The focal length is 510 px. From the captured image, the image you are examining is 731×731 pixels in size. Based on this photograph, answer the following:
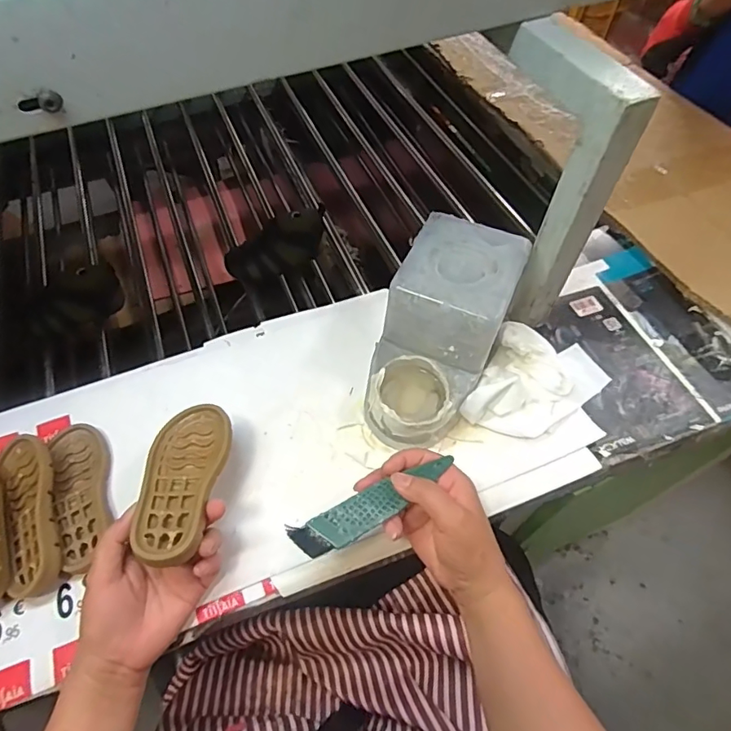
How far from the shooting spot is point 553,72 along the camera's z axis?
40.3 centimetres

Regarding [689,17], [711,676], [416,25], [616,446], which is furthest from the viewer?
[711,676]

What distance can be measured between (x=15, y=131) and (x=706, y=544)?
4.967 ft

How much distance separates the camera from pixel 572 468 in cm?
48.8

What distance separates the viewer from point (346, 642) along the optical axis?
52.1 centimetres

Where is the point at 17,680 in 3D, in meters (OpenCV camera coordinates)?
(-0.274, 0.248, 0.377)

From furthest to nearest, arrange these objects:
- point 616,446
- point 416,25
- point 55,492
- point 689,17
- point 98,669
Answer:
point 689,17 → point 616,446 → point 55,492 → point 416,25 → point 98,669

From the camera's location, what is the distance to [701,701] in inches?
43.69

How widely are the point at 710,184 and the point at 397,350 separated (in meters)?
0.515

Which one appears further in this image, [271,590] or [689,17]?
[689,17]

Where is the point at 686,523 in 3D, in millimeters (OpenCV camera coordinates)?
(756, 377, 1297)

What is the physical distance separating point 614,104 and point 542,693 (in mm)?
409

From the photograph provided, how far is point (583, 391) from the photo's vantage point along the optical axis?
53.7 centimetres

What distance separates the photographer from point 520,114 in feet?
2.605

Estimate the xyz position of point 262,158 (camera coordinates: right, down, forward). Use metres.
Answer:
(-0.250, -0.491, 1.185)

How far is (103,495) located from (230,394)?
0.504 ft

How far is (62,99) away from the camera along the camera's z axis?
1.052 feet

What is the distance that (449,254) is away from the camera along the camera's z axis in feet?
1.569

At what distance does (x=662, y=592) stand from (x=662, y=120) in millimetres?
1003

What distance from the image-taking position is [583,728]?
0.352 m

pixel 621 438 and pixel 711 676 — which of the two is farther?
pixel 711 676

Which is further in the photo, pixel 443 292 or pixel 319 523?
pixel 443 292

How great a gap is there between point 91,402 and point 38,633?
0.717ft
